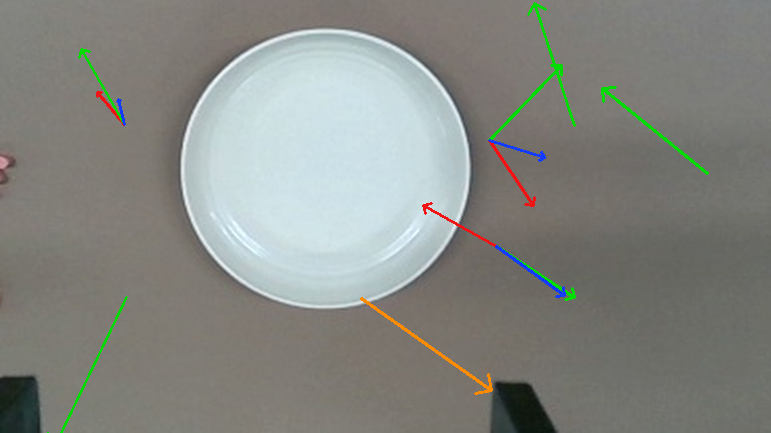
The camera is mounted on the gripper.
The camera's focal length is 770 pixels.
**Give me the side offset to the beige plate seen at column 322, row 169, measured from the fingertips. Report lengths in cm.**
Maybe 1.4 cm right.

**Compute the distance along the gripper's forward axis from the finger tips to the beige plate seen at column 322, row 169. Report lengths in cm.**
38.5 cm more.

